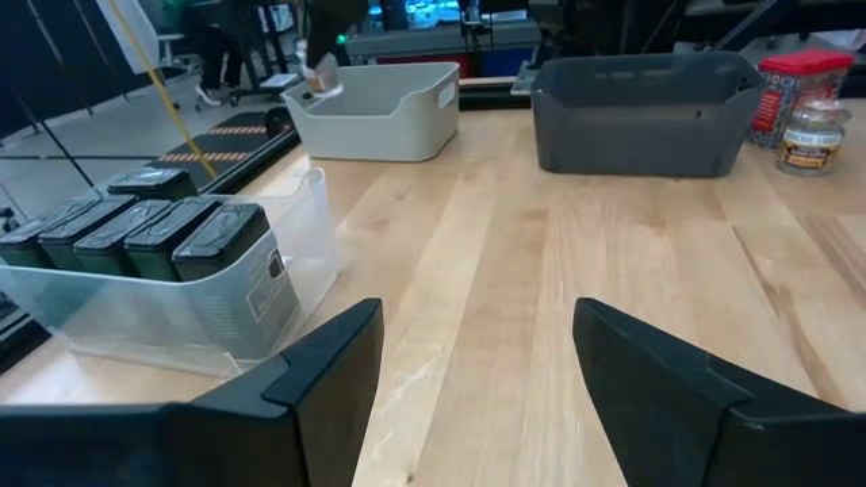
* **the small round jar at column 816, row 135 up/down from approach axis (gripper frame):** Up 1.9 centimeters
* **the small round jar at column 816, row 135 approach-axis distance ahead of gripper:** 28.5 centimeters
